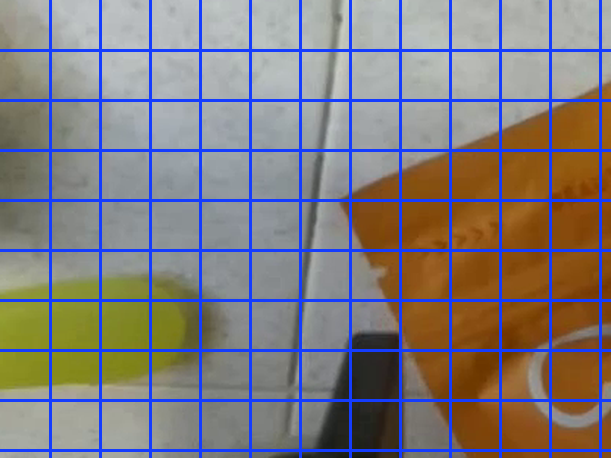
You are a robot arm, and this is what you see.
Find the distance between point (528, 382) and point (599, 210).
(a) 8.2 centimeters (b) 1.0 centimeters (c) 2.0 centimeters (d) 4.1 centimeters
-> (d)
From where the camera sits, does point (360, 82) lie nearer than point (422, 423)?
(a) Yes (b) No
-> (a)
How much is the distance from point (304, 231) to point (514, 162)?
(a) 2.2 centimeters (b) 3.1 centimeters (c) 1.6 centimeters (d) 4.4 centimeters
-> (d)
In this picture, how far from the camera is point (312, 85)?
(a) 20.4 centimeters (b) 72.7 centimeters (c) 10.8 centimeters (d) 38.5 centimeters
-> (a)
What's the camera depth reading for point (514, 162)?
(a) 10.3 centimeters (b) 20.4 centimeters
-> (b)
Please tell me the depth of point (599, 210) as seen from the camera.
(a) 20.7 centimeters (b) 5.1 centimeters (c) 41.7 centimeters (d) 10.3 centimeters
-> (a)
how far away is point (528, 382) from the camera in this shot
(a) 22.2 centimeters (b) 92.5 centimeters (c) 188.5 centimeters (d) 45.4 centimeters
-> (a)
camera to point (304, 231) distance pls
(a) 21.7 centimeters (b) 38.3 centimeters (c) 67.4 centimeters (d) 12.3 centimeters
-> (a)
